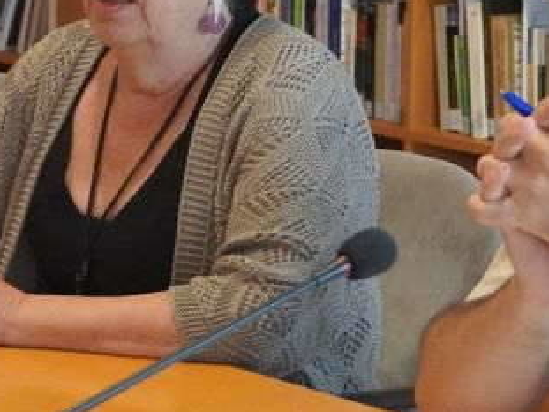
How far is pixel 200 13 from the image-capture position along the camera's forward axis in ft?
16.0

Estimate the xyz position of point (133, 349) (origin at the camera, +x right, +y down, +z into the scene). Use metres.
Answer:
(-0.15, 0.15, 4.42)

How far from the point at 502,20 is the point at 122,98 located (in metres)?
2.74

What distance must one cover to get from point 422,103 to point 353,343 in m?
3.25

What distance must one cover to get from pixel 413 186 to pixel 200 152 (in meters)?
0.55

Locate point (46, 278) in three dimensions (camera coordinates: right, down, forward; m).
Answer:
(-0.27, 0.09, 5.03)

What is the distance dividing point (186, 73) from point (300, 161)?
0.39 meters

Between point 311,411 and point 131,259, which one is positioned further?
point 131,259

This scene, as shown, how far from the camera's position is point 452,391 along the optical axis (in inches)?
149

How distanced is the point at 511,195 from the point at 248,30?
54.5 inches

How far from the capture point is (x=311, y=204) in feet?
14.9

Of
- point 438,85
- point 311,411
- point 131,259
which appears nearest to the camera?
point 311,411

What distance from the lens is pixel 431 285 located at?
17.0ft

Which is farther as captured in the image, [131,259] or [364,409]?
[131,259]

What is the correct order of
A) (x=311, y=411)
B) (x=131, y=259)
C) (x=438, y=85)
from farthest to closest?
(x=438, y=85)
(x=131, y=259)
(x=311, y=411)

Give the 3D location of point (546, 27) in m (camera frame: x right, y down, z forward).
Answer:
(0.50, -0.33, 7.61)

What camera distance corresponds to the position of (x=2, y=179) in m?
5.12

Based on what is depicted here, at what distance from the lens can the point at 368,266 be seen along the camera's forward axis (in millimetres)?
3582

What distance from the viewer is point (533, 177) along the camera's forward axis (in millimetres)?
3515

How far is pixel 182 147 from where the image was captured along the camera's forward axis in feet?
15.9

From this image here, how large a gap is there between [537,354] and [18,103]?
155 centimetres

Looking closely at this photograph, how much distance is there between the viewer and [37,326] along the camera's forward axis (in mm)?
4450

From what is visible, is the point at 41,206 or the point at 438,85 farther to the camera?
the point at 438,85
